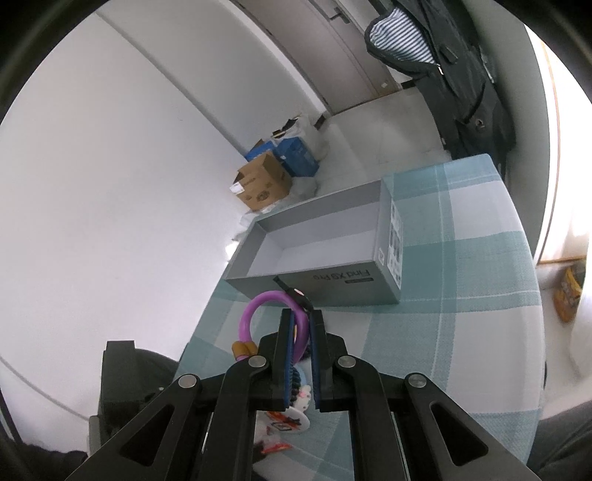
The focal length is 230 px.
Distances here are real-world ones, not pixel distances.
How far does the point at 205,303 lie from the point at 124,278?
0.44 m

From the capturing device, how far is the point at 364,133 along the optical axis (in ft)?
4.78

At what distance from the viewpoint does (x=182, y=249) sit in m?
1.02

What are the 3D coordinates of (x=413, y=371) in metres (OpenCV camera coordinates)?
(0.080, 0.082, 0.135)

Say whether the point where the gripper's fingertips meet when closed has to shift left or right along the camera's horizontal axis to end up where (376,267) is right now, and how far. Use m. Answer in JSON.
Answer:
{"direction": "right", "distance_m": 0.049}

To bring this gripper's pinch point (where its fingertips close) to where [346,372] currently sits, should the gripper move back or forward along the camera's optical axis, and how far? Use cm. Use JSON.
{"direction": "back", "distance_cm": 6.2}

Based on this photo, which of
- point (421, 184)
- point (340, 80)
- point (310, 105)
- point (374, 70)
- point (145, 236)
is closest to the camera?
point (421, 184)

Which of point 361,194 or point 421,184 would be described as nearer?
point 361,194

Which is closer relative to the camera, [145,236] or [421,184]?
[421,184]

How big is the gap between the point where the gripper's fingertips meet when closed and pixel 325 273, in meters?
0.05

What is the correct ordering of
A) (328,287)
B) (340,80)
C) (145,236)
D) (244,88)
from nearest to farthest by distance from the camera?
(328,287)
(145,236)
(244,88)
(340,80)

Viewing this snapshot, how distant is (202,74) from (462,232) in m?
1.72

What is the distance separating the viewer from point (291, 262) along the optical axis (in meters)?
0.30

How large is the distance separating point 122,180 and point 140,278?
1.538 feet

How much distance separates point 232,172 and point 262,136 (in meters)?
0.47

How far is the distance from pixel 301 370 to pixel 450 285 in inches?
5.88

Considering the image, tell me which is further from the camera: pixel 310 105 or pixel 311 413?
pixel 310 105

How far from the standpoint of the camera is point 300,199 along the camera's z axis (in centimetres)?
117.8

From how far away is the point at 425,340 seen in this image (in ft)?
0.47

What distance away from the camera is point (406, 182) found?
0.863 feet

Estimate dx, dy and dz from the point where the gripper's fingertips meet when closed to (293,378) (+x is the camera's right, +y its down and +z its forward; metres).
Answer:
(-0.008, 0.061, 0.037)

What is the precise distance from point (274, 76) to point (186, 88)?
1.00 metres

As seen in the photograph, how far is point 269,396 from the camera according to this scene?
6.1cm

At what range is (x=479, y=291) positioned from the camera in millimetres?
135

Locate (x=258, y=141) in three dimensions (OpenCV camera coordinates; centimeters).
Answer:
(-31.3, -82.4, 145.9)

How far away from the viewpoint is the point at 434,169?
24.4 cm

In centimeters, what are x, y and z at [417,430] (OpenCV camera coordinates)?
(3.1, 4.7, 4.2)
